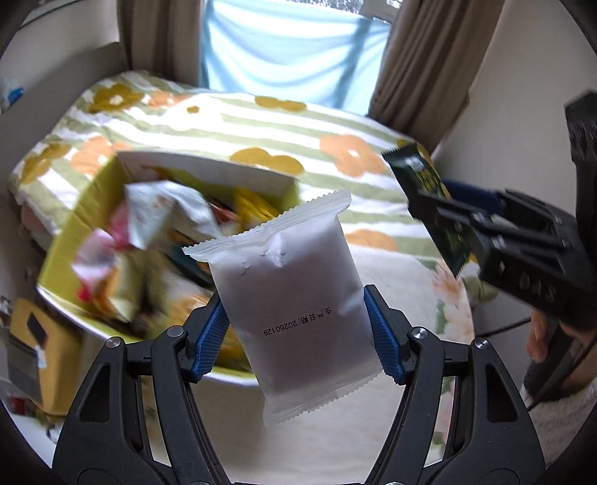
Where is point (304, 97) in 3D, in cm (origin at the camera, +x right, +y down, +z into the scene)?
(4.2, -82.5, 128.8)

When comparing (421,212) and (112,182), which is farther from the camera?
(112,182)

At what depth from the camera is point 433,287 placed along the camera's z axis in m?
0.389

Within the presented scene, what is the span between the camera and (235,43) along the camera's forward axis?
1002mm

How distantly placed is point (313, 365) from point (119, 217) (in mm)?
313

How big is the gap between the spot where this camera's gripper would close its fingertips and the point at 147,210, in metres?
0.185

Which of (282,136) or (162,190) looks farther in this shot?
(282,136)

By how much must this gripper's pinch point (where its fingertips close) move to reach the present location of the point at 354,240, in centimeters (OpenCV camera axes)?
(15.0, -0.3, 47.2)

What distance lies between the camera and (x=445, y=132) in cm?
107.8

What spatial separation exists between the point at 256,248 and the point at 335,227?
0.121 ft

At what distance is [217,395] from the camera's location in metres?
0.227

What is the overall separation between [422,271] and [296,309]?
0.407 metres

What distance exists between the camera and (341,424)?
22.8 cm

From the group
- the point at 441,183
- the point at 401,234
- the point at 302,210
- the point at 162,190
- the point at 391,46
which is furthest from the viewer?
the point at 391,46

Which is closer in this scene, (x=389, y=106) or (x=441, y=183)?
(x=441, y=183)

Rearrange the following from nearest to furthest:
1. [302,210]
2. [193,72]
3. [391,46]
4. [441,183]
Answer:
[302,210] → [441,183] → [391,46] → [193,72]

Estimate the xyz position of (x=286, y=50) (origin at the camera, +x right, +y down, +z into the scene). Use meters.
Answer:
(-0.066, -1.032, 1.046)

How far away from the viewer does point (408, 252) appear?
1.943 ft

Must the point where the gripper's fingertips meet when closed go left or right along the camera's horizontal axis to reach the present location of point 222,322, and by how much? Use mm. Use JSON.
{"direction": "left", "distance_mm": 35}

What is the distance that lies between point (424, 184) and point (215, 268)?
0.446 feet

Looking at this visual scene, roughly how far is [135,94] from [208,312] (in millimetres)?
1294

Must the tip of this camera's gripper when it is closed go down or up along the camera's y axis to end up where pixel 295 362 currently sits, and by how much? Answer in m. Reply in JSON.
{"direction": "down", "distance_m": 0.024}

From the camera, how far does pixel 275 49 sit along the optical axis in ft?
3.410

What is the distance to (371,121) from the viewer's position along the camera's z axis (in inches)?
42.80

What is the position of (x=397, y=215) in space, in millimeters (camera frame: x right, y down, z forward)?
(342, -46, 744)

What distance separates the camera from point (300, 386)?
8.9 centimetres

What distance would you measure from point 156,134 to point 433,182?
3.168 feet
